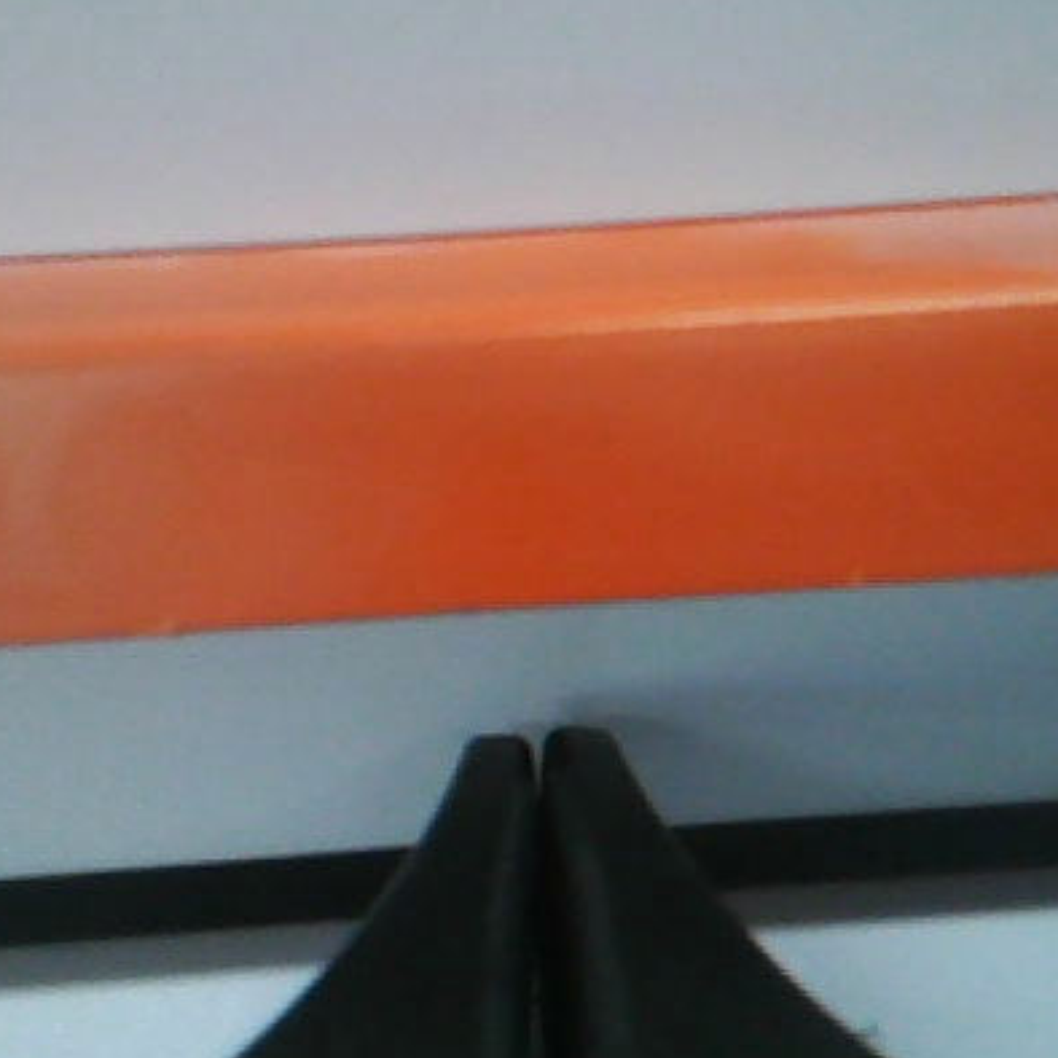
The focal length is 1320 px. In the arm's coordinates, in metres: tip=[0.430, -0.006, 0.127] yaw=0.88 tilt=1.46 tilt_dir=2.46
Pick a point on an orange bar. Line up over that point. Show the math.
Orange bar: at (567, 420)
Spot straight below the gripper: (535, 821)
Error right in the picture ~ 0.005 m
Error up in the picture ~ -0.003 m
Picture right, in the arm's axes = (cos(yaw), sin(yaw)) = (cos(0.88), sin(0.88)) = (0.637, 0.771)
Picture up, in the arm's axes = (-sin(yaw), cos(yaw)) = (-0.771, 0.637)
Move = error right * picture right + error up * picture up = 0.005 * (0.637, 0.771) + (-0.003) * (-0.771, 0.637) = (0.005, 0.002) m
Target = tip + move = (0.430, -0.006) + (0.005, 0.002) = (0.435, -0.004) m
Length of the move = sqrt(0.005**2 + 0.002**2) = 0.005 m
Lined up before moving (within 0.02 m)? 0.005 < 0.02, so yes
